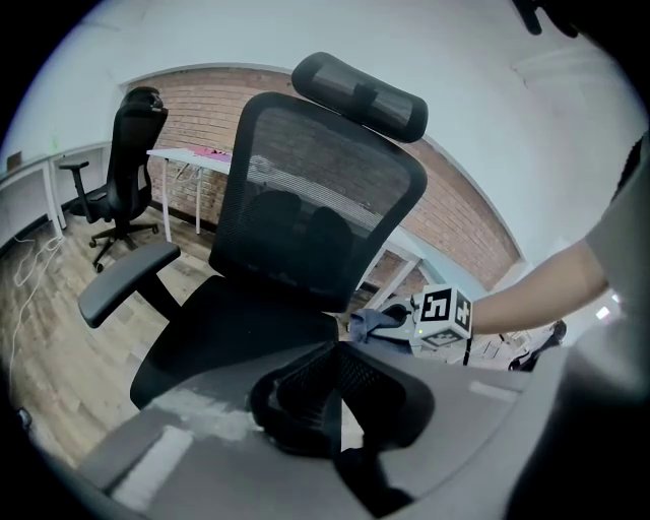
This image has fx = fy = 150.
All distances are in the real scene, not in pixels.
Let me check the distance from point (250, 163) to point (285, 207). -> 144 millimeters.
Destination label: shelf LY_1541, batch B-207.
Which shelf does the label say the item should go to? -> The item should go to shelf LY_1541.
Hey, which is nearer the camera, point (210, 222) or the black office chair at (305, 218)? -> The black office chair at (305, 218).
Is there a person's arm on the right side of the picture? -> Yes, an arm reaches in from the right.
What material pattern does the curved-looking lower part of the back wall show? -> Brick
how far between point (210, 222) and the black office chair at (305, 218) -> 1366 millimeters.
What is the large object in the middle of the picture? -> a black office chair
